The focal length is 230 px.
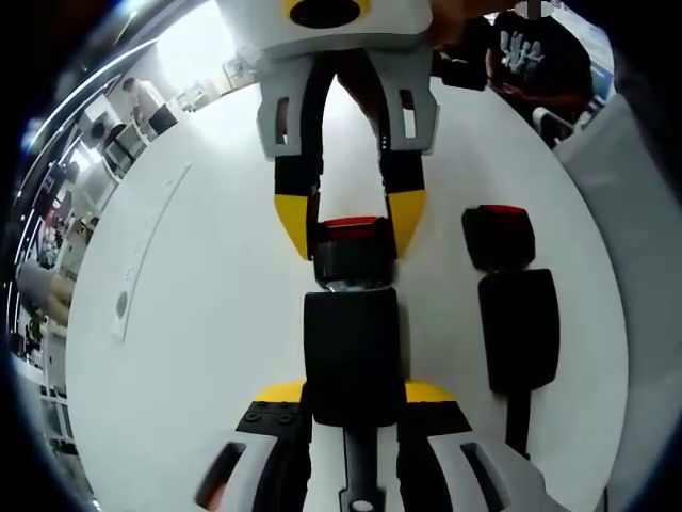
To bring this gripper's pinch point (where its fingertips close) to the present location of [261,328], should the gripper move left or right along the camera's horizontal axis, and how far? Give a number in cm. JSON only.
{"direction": "left", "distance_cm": 6.7}

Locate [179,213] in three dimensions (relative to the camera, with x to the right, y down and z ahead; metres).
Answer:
(-0.219, -0.073, 0.220)

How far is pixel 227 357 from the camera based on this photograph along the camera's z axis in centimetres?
14.1

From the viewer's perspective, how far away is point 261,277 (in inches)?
6.43

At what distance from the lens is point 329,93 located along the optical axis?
0.977 ft

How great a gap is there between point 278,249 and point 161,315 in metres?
0.147

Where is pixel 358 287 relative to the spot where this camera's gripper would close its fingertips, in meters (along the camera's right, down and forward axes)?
(0.001, -0.049, 0.019)

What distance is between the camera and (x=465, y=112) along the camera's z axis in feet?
0.767

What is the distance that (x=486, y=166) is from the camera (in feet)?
0.604

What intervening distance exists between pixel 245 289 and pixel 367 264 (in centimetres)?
9.8

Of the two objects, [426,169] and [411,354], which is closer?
[411,354]

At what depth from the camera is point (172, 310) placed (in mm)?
164

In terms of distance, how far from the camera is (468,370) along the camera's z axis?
11.8cm

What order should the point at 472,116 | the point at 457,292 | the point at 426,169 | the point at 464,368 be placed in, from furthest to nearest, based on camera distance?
the point at 472,116, the point at 426,169, the point at 457,292, the point at 464,368

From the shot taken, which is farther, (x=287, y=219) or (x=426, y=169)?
(x=426, y=169)

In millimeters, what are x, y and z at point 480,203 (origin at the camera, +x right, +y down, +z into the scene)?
(111, -59, 166)

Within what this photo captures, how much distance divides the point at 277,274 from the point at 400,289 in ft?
0.293

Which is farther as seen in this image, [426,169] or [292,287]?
[426,169]

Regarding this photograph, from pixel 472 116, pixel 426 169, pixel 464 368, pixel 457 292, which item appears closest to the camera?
pixel 464 368

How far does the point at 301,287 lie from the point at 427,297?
0.285 ft

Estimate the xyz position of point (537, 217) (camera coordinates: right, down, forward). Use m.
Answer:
(0.175, -0.051, 0.154)

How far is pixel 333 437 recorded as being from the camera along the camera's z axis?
0.369 feet

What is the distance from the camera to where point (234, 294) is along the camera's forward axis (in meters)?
0.161

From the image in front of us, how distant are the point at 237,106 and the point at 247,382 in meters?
0.545

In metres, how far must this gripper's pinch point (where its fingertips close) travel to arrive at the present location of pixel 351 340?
0.028

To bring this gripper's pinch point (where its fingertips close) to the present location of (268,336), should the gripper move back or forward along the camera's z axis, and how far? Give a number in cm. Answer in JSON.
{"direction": "forward", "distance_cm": 2.9}

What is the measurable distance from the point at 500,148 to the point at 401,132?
0.194 m
